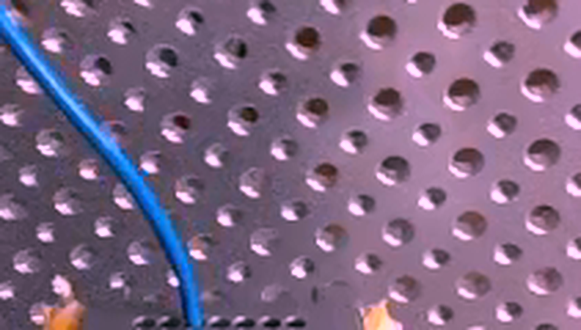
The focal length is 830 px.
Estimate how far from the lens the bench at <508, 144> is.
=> 24.1 centimeters.
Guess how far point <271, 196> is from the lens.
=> 25.1 centimeters.
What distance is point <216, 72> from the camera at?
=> 23.7 centimeters.
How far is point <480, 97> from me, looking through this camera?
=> 23.6 centimeters.
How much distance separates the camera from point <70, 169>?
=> 25.1 centimeters.
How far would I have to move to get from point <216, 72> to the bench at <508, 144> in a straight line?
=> 8.4 centimeters.
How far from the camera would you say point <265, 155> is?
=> 24.6 centimeters.
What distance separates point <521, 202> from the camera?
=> 24.7 centimeters.
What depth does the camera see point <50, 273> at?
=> 26.7 centimeters.
